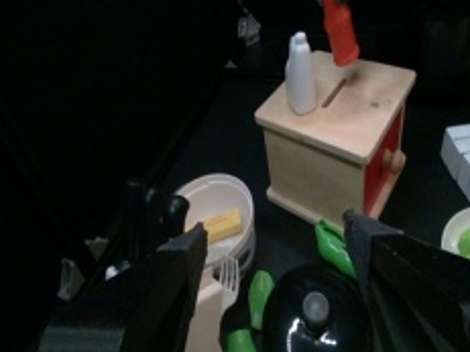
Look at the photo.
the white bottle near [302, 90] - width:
0.03 m
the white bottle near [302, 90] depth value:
0.35 m
